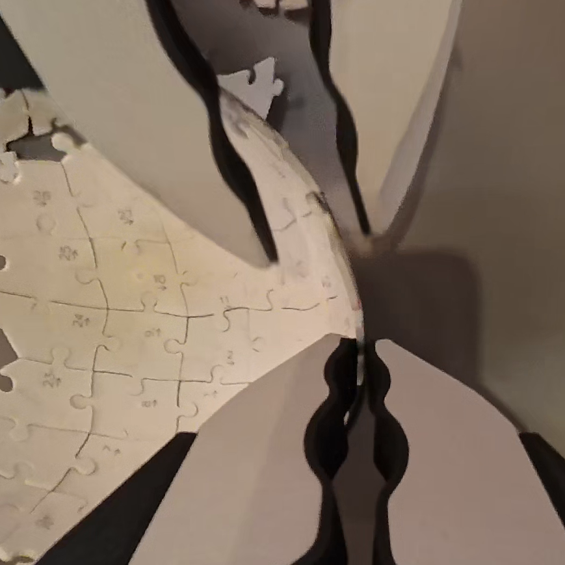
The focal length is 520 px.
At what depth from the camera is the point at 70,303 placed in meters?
0.19

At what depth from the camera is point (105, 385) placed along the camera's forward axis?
0.19m

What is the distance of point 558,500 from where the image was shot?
70 millimetres

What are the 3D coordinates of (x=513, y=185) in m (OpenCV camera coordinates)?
(0.080, -0.031, 0.179)

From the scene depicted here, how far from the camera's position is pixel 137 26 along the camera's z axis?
0.312ft

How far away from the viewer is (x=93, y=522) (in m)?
0.08

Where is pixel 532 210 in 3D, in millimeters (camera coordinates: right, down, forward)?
(85, -23, 174)

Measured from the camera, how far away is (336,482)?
176 mm

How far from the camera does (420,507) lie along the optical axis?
72 mm

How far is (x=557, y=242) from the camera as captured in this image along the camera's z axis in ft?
0.55

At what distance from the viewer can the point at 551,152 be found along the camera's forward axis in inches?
6.96
